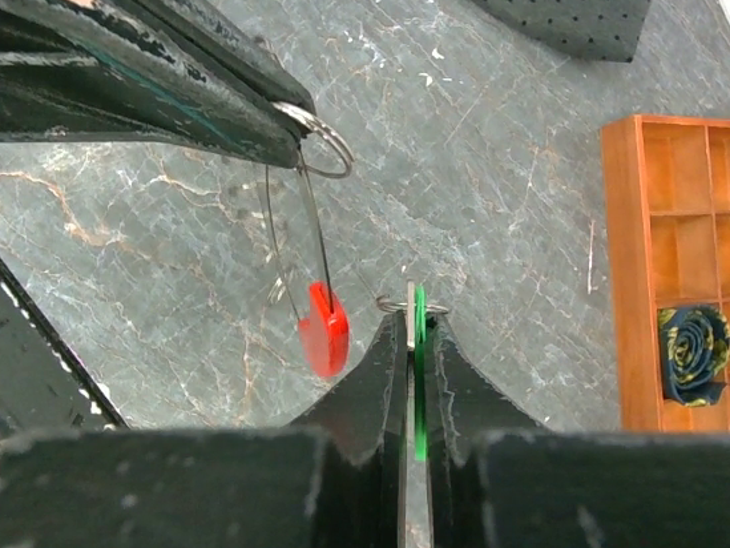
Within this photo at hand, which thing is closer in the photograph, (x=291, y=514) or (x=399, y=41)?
(x=291, y=514)

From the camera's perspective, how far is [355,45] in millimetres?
455

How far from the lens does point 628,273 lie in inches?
19.82

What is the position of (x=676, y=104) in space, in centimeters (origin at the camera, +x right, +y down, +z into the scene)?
(32.2, -17.5, 55.8)

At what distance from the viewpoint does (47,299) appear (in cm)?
38.9

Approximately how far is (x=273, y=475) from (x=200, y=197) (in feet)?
1.331

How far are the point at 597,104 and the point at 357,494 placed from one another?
560 mm

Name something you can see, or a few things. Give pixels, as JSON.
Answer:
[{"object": "small ring", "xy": [392, 303]}, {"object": "keyring", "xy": [314, 228]}, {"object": "red key", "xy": [325, 329]}]

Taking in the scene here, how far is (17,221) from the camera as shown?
0.385 metres

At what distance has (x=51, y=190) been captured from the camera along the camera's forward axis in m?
0.391

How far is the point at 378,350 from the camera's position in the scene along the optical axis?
4.51 inches

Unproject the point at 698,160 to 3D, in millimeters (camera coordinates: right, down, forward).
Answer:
(320, -109, 517)

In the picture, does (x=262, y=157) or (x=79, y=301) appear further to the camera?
(x=79, y=301)

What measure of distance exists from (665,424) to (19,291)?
1.809ft

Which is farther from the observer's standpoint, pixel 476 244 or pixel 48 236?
pixel 476 244

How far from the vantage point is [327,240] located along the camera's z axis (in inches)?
17.50

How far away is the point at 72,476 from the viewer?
3.4 centimetres

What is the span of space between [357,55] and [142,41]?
392 mm
